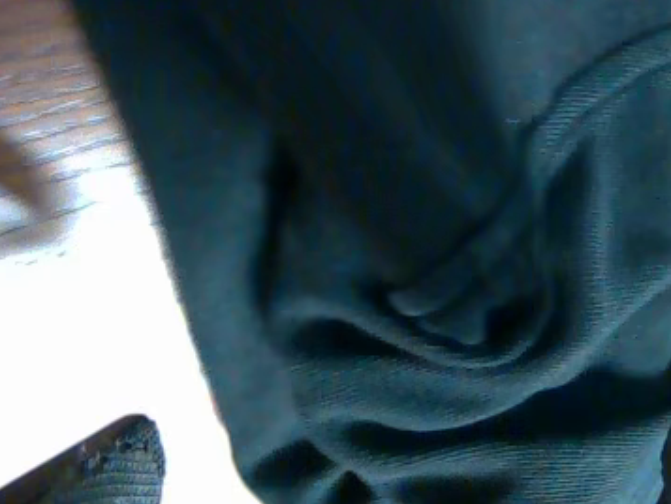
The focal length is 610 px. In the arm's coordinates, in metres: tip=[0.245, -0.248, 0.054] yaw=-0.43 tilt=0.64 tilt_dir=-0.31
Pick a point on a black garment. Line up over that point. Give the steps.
Black garment: pixel (371, 284)
Spot straight below the gripper: (257, 293)
Error right in the picture ≈ 0.014 m
Error up in the picture ≈ 0.010 m
Picture right, in the arm's axes = (cos(yaw), sin(yaw)) = (cos(-0.43), sin(-0.43)) = (0.909, -0.417)
Picture up, in the arm's axes = (-sin(yaw), cos(yaw)) = (0.417, 0.909)
Move = error right × picture right + error up × picture up = 0.014 × (0.909, -0.417) + 0.010 × (0.417, 0.909) = (0.017, 0.003) m
Goal = tip + move = (0.245, -0.248) + (0.017, 0.003) = (0.262, -0.245) m
Distance to move = √(0.017² + 0.003²) = 0.017 m
Lined up to begin with (within 0.02 m)? 0.017 < 0.02, so yes
